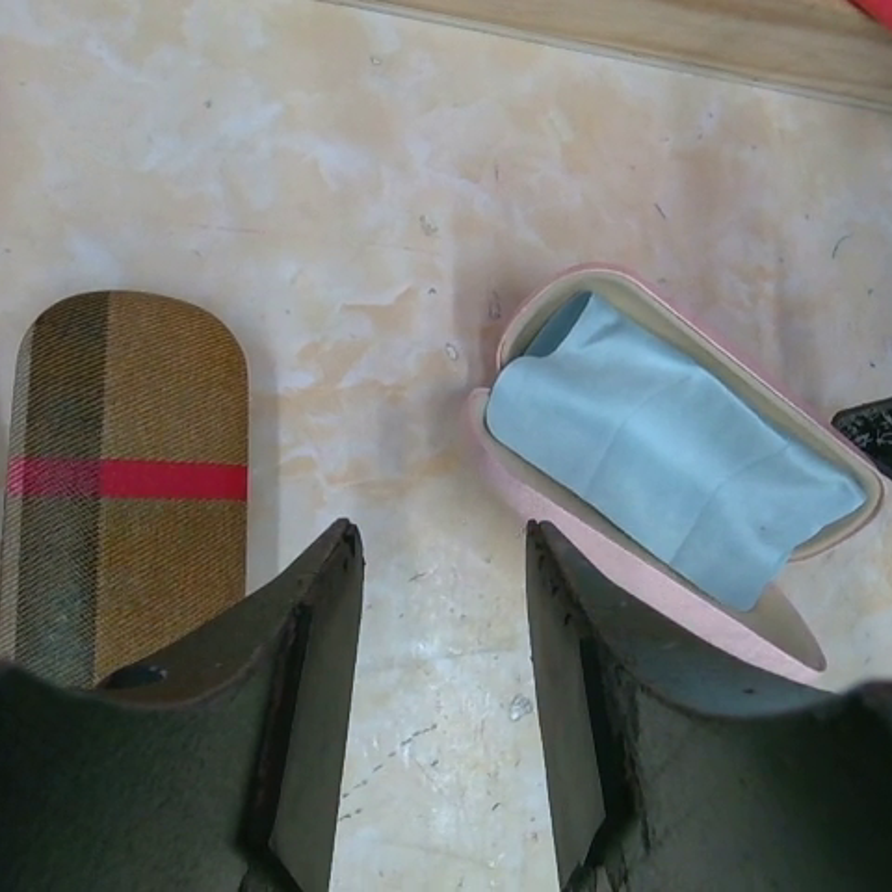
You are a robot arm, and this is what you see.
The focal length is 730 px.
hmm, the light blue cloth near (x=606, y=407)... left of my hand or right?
right

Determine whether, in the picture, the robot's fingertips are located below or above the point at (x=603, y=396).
below

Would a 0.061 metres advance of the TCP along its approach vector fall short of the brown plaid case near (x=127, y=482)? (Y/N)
N

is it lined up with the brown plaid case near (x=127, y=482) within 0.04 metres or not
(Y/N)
N

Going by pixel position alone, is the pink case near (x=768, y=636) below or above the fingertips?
below

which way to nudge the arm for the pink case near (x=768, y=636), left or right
right

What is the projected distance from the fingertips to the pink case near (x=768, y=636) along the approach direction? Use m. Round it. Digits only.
0.03

